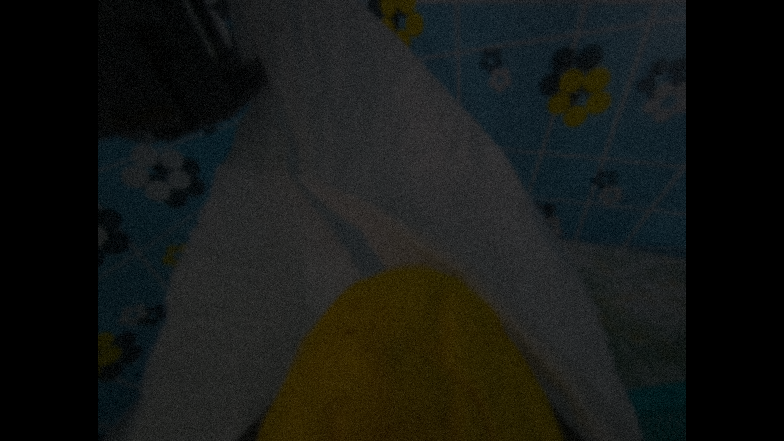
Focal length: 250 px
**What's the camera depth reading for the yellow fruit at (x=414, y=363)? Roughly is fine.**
6cm

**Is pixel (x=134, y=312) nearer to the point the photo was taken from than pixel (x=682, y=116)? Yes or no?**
no

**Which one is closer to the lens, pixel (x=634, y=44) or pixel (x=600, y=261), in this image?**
pixel (x=634, y=44)

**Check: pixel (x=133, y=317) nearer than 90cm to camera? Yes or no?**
yes

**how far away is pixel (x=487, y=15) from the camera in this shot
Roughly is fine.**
37cm

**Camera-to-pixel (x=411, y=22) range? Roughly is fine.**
42cm

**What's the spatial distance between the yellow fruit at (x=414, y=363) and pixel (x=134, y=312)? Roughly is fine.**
62cm

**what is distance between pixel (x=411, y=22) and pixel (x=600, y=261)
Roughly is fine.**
54cm

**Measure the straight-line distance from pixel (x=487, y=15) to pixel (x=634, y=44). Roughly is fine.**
21cm

